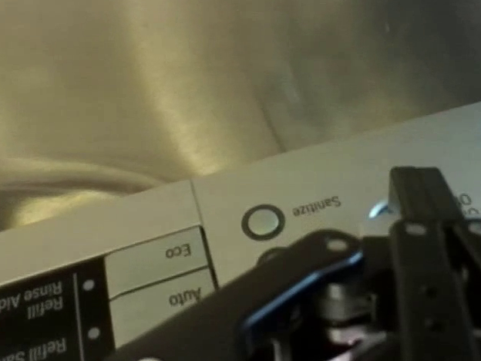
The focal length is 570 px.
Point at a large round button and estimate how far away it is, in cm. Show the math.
Pixel: (264, 221)
Opposite edges: (242, 222), (284, 222)
Span in pixels = 284 - 242 = 42 px
True span: about 1.3 cm
Depth = focal length * true span / span in pixels = 570 * 1.3 / 42 = 17.6 cm
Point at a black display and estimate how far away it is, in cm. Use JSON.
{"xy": [7, 349], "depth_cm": 15.0}
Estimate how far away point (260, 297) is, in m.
0.10
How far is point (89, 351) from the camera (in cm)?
14.8
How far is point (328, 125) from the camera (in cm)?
22.9
